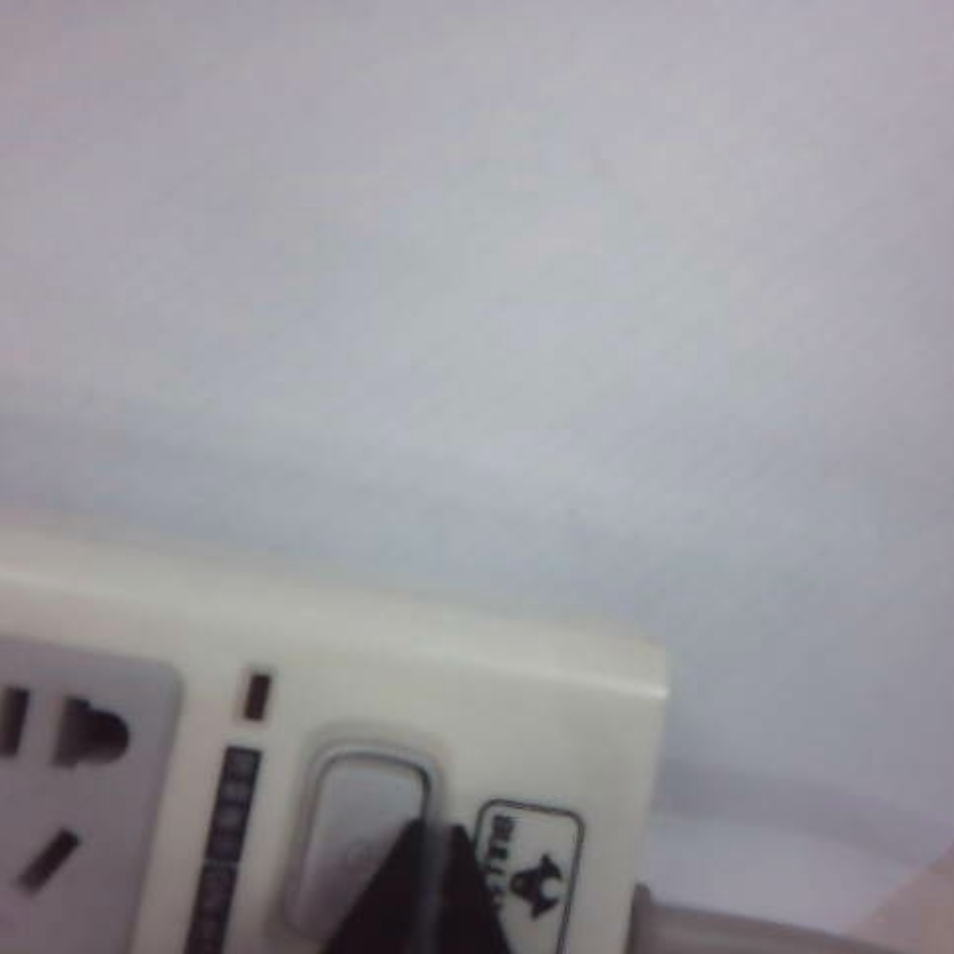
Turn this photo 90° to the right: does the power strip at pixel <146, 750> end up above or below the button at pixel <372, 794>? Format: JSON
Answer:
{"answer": "above"}
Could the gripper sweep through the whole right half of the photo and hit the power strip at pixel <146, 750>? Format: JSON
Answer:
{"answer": "no"}
